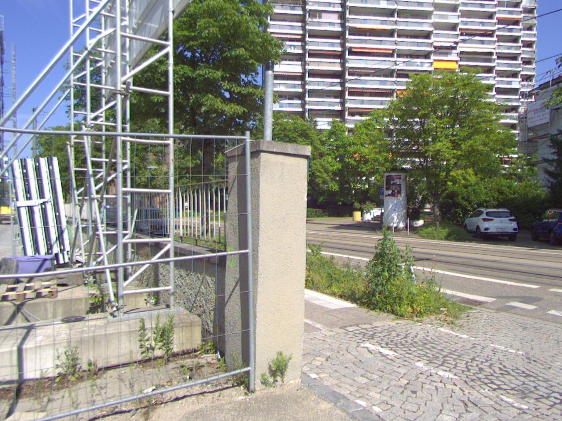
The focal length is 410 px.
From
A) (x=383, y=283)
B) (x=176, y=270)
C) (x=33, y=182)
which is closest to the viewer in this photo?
(x=176, y=270)

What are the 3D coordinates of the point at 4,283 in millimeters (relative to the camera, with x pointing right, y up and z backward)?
(-3649, -923, -5398)

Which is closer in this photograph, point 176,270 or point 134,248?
point 176,270

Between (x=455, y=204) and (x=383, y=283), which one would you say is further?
(x=455, y=204)

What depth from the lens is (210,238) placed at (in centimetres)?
444

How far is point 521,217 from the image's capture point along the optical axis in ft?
84.2

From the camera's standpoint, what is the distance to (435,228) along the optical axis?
22863 millimetres

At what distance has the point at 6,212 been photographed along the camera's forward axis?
8.98 m

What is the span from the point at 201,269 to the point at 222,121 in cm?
1090

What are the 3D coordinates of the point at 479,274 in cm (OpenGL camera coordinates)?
(477, -149, -986)

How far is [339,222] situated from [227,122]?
833 inches

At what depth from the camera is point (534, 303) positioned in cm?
716

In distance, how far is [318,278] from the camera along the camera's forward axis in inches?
328

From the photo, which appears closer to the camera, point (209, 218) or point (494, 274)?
point (209, 218)

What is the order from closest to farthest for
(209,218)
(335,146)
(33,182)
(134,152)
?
(209,218) < (33,182) < (134,152) < (335,146)

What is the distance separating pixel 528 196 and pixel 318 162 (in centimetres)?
2091

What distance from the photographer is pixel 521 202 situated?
85.2ft

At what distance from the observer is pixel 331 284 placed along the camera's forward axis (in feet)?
26.4

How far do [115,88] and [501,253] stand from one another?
13.1 m

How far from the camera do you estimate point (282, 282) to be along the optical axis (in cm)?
840

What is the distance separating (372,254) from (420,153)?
71.0ft

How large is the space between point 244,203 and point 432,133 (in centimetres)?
2347

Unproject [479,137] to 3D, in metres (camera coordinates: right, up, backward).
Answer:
(11.13, 3.91, -22.97)
